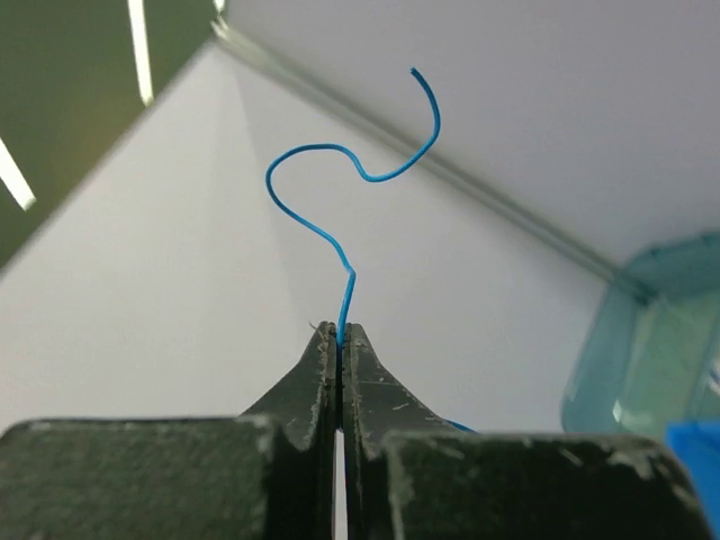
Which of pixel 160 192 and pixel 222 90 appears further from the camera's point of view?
pixel 222 90

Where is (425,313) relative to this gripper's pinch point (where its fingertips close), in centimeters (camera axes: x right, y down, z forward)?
(11.4, 5.3, 66.5)

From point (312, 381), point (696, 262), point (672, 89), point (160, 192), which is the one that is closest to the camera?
point (312, 381)

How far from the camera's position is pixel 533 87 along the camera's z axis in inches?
28.02

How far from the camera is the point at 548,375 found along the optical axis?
33.24 inches

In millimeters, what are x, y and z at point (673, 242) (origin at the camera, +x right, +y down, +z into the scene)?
(520, -46, 820)

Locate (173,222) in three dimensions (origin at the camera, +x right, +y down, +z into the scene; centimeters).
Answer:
(-28.7, -7.4, 73.7)

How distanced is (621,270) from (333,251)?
538 mm

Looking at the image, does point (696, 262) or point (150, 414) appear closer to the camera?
point (150, 414)

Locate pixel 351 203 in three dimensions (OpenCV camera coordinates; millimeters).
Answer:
(-16, -116, 844)

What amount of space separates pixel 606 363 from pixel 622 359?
3.3cm

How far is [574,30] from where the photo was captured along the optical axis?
62.4 centimetres

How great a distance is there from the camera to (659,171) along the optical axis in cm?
73.6

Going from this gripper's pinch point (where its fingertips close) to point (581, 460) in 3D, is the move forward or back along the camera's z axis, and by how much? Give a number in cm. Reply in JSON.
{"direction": "back", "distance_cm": 11.7}

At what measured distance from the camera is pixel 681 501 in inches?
1.24

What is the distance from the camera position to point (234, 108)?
837mm

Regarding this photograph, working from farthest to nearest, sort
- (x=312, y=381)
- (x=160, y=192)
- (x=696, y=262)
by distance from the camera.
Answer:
(x=696, y=262)
(x=160, y=192)
(x=312, y=381)

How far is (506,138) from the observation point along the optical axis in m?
0.808

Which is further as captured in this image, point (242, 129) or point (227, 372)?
point (242, 129)

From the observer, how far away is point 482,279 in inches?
34.21

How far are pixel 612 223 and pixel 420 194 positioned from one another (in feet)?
1.105

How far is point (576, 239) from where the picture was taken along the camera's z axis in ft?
3.040

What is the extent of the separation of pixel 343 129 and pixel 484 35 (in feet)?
0.987

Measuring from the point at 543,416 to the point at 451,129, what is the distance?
1.665ft

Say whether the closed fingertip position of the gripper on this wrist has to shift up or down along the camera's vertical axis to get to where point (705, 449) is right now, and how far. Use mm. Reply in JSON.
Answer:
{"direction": "down", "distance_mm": 190}

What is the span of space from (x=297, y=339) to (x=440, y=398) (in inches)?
9.65

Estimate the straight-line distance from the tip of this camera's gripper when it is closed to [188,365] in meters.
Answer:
0.587
